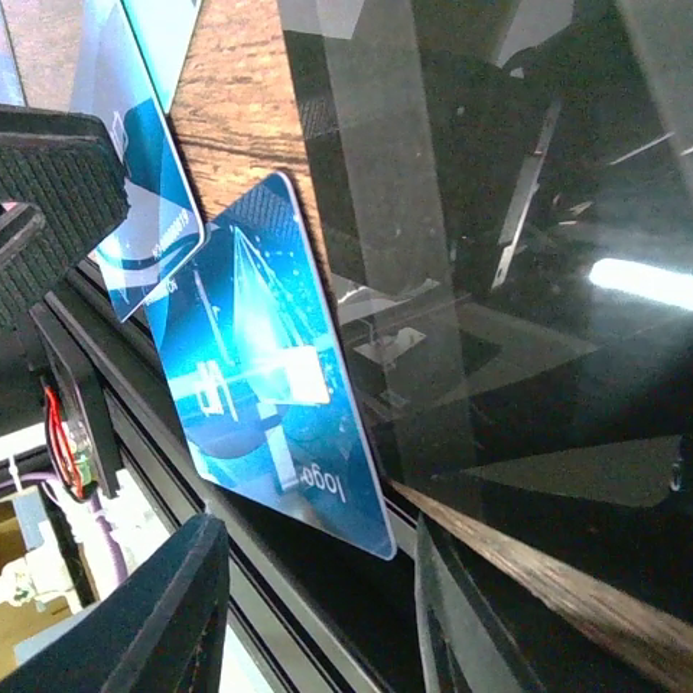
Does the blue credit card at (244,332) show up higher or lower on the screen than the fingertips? Higher.
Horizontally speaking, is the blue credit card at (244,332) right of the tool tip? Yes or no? No.
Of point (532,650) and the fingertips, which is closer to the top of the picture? The fingertips.
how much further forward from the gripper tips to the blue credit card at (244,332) 1.6 cm.
